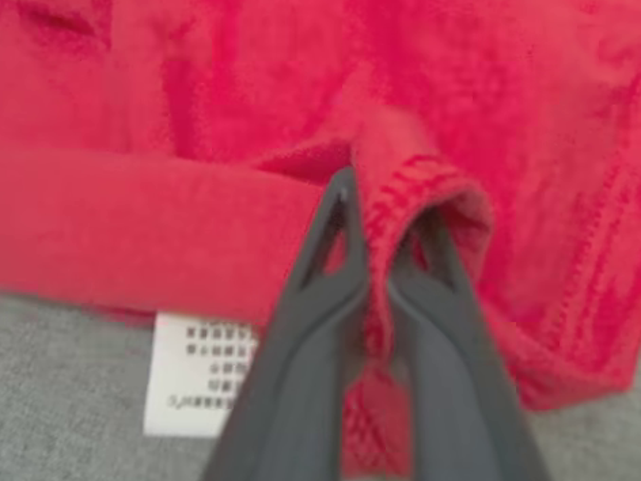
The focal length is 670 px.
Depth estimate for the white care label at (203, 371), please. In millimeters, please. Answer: 155 mm
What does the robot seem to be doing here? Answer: Gripping a piece of fabric
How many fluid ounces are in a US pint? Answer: 16 fluid ounces
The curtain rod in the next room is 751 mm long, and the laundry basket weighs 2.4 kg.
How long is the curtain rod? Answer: 751 mm
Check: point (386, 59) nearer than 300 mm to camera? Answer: yes
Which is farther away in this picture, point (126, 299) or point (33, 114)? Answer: point (33, 114)
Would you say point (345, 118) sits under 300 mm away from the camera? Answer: yes
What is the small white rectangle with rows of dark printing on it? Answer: It looks like a fabric care label.
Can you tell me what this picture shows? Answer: A close-up of dark gripper fingers pinching a fold of bright red cloth, with a white printed tag showing against a grey surface.
